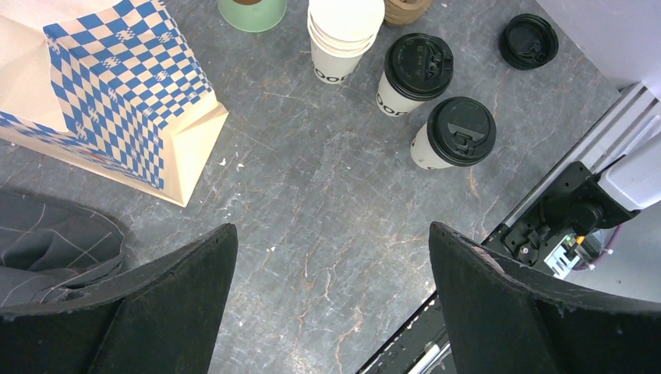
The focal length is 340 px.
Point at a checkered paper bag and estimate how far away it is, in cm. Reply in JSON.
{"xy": [111, 107], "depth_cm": 27.8}
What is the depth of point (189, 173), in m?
0.46
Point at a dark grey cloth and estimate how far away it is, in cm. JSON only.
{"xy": [61, 241], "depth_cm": 40.8}
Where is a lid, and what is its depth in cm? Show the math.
Pixel: (460, 124)
Edges: (428, 131), (496, 131)
Size in pixels = 496 - 428 = 68 px
Actual size: about 8.6 cm
Distance = focal length * actual size / size in pixels = 340 * 8.6 / 68 = 43.0 cm
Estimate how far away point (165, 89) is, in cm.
33.7
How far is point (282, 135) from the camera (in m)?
0.50
